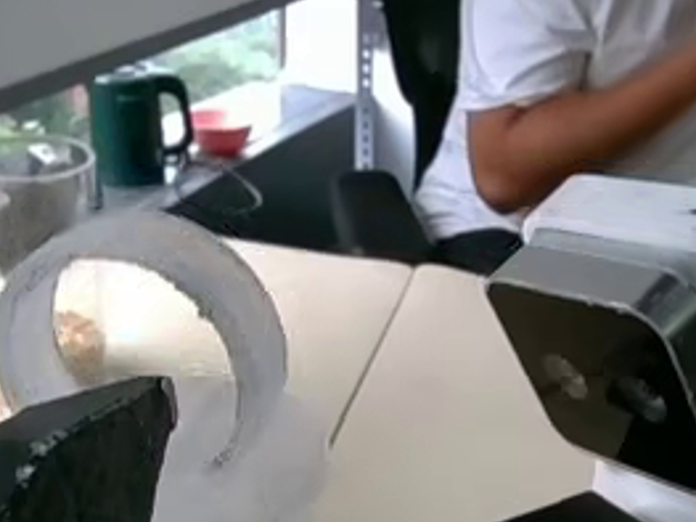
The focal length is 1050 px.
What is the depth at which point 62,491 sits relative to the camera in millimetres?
78

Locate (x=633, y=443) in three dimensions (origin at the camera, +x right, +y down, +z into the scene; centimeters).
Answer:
(4.6, 3.0, 16.3)

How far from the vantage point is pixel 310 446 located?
146 millimetres

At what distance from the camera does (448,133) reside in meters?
1.098

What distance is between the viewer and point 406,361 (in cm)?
56.8

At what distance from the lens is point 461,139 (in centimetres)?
107.4

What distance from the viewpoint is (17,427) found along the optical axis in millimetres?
83

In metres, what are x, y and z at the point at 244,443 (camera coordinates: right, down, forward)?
(-0.013, 0.024, 0.138)

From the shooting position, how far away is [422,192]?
1138 mm

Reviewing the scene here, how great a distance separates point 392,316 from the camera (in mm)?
617

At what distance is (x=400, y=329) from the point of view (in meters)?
0.600
